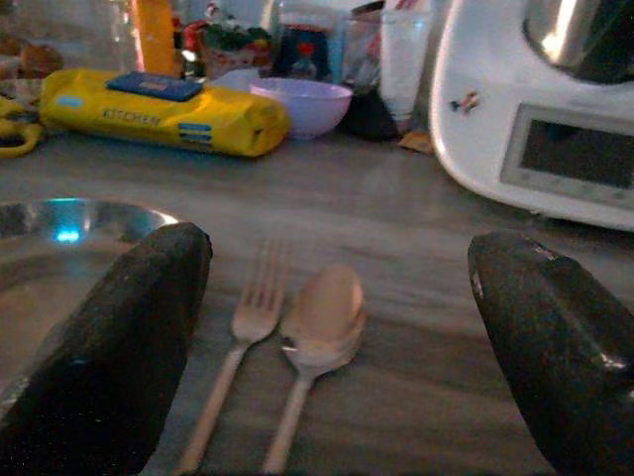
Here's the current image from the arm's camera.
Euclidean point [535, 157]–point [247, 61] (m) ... 0.429
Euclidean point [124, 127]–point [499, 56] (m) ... 0.392
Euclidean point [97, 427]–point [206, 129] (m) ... 0.374
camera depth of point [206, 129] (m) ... 0.400
